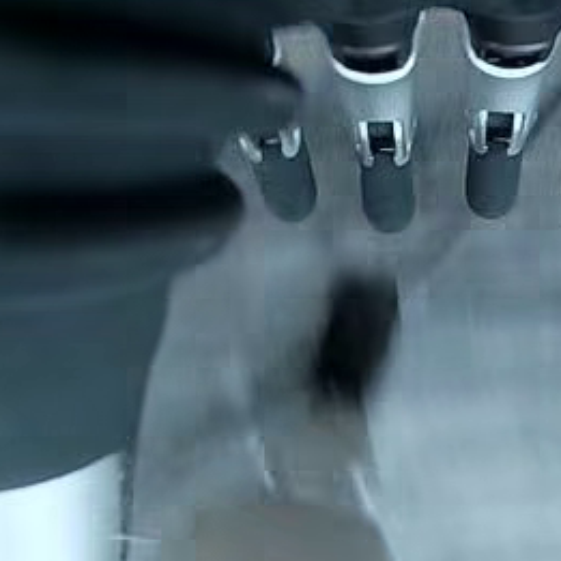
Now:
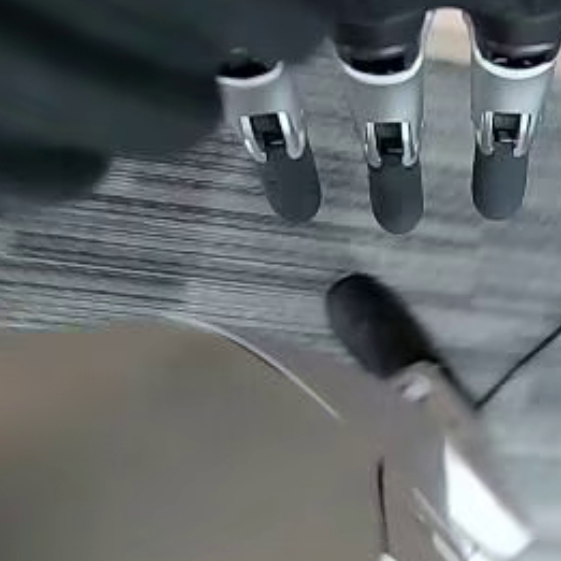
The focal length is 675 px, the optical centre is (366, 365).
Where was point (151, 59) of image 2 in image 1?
on the gripper
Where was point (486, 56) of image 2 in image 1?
on the gripper
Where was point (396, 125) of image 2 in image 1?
on the gripper
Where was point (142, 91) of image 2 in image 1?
on the gripper
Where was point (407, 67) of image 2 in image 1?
on the gripper
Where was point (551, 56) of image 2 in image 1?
on the gripper
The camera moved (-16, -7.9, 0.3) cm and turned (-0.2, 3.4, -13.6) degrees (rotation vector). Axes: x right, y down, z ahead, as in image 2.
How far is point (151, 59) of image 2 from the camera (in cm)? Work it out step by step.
Same point in image 1: it moves with the camera, so can't triangulate
Depth by eye ≈ 7.2 cm
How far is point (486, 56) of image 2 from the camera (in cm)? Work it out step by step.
Same point in image 1: it moves with the camera, so can't triangulate
Depth by eye ≈ 12.9 cm
